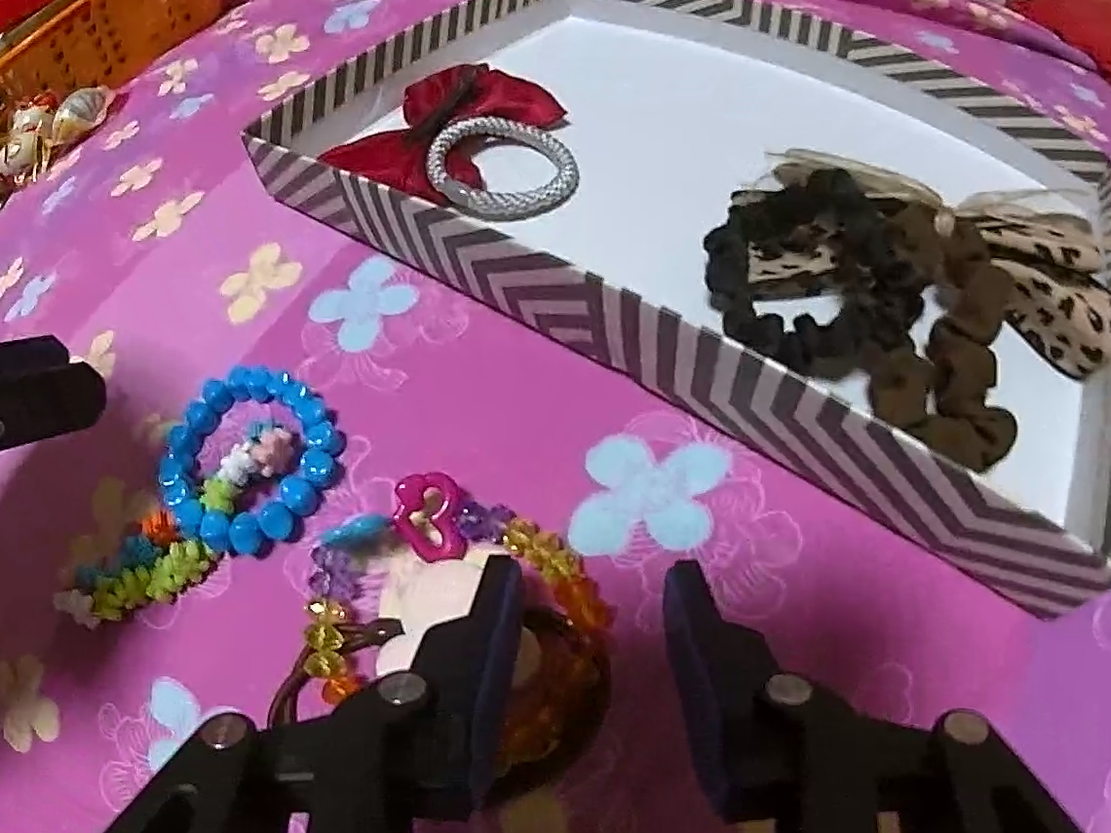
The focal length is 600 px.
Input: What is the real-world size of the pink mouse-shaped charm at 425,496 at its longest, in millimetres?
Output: 21 millimetres
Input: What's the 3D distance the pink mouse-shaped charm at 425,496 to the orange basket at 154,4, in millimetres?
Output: 654 millimetres
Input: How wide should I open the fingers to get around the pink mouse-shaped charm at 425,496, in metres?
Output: 0.015 metres
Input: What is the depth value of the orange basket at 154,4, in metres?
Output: 0.378 metres
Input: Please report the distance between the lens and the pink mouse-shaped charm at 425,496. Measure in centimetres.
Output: 13.8 centimetres
